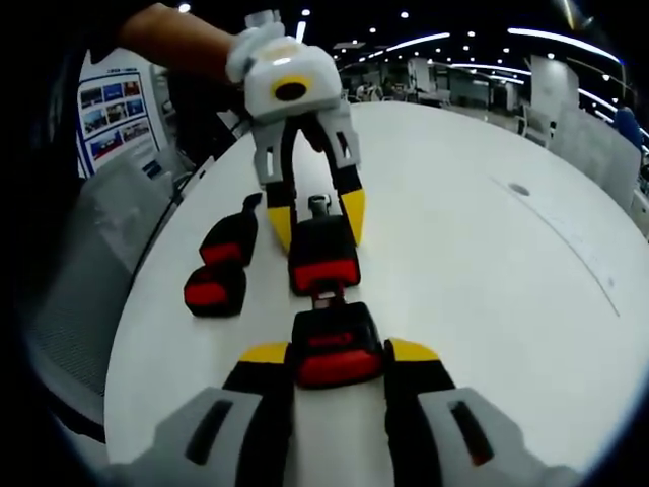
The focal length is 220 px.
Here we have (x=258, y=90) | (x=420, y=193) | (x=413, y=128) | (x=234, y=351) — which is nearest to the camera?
(x=258, y=90)

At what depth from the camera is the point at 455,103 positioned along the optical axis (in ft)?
13.312

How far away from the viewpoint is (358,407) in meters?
0.097

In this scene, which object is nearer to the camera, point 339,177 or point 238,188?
point 339,177

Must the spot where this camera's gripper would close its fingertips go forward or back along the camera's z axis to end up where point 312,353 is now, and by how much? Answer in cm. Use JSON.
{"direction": "back", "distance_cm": 2.3}

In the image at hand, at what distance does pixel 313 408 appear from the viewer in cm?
10.0

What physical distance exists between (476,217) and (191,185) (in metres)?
0.822

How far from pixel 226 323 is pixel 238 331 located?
16 millimetres

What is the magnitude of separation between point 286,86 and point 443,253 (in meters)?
0.183

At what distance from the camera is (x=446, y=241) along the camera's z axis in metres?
0.182

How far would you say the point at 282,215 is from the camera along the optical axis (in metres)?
0.178

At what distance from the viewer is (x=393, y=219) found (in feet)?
0.716

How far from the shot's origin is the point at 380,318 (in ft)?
0.458

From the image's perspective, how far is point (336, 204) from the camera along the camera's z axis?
257 mm

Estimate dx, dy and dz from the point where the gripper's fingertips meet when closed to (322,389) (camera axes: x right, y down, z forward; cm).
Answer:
(-0.9, 2.2, -1.7)

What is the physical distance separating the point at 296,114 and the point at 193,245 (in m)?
0.212

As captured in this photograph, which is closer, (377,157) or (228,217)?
(228,217)

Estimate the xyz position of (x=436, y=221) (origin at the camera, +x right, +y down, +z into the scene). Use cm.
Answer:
(11.1, -2.9, 20.7)

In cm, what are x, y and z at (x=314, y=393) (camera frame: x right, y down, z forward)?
(-1.0, 8.6, 10.7)

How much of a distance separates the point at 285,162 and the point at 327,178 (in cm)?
14.9

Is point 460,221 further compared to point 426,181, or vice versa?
point 426,181

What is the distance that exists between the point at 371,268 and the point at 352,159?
0.306ft

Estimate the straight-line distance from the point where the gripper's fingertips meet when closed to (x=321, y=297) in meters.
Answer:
0.037

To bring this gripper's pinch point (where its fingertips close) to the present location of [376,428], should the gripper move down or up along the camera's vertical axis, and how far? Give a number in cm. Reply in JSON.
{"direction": "down", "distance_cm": 3.7}

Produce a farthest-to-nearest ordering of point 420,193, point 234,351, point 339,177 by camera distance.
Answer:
point 420,193 → point 339,177 → point 234,351

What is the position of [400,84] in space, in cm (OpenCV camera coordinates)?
(183.9, -444.7, 432.0)

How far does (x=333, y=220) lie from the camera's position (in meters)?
0.186
